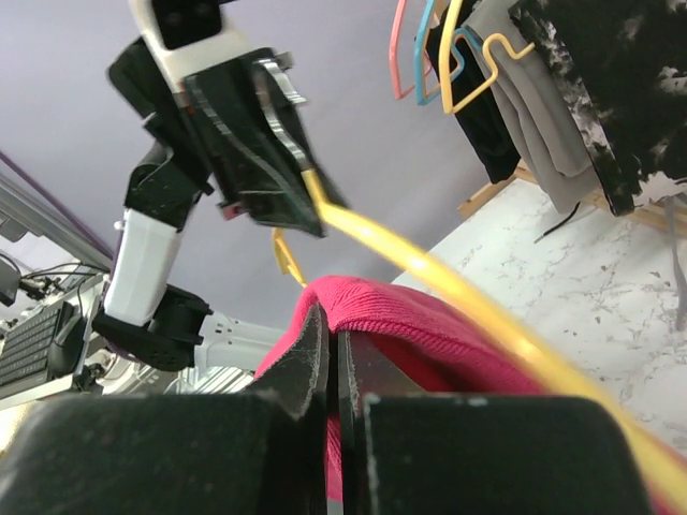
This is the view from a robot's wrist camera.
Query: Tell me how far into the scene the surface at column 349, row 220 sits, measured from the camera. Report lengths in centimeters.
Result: Roughly 21.3cm.
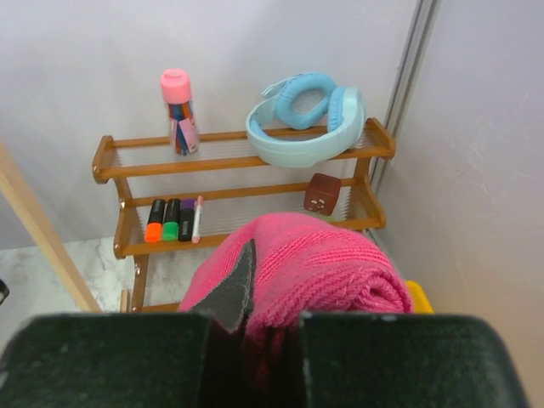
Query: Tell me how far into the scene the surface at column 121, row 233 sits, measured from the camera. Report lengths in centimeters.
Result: Roughly 58.3cm.
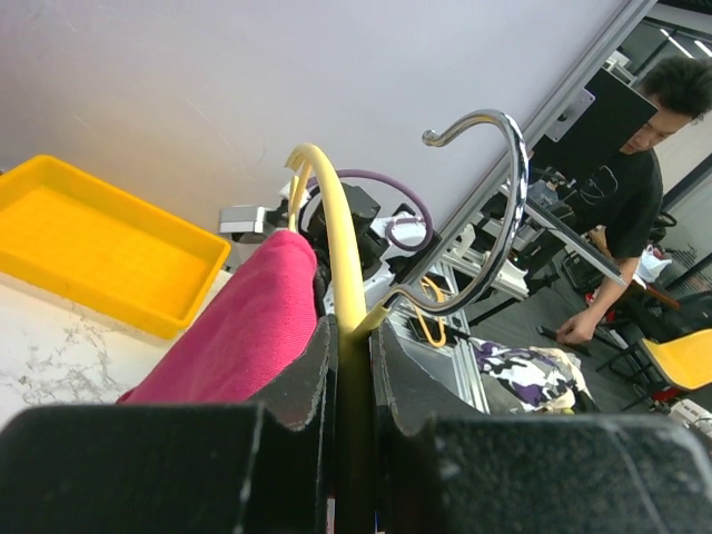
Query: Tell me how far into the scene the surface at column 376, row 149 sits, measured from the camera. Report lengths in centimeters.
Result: Roughly 82.7cm.
